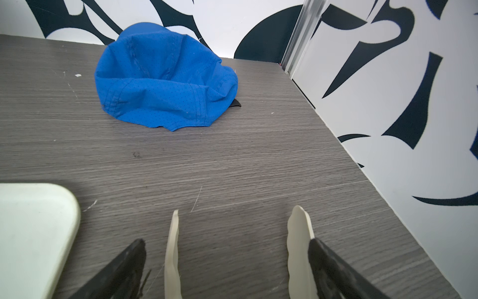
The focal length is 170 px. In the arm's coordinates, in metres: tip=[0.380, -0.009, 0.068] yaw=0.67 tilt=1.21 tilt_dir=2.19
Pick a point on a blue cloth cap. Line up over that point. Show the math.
Blue cloth cap: pixel (160, 62)
Spot straight below the gripper: (216, 268)
Offset right in the picture ≈ -0.098 m
Offset up in the picture ≈ 0.229 m
Picture right, in the arm's axes = (cos(yaw), sin(yaw)) = (cos(0.67), sin(0.67)) = (0.784, 0.621)
Picture up, in the arm's axes = (-sin(yaw), cos(yaw)) = (-0.621, 0.784)
Move = offset right × picture right + offset up × picture up = -0.098 × (0.784, 0.621) + 0.229 × (-0.621, 0.784) = (-0.219, 0.119) m
Target = tip + move = (0.380, -0.009) + (-0.219, 0.119) = (0.161, 0.110) m
Length of the move = √((-0.219)² + 0.119²) = 0.249 m
Lined up before moving (within 0.02 m)? 0.249 ≥ 0.02, so no
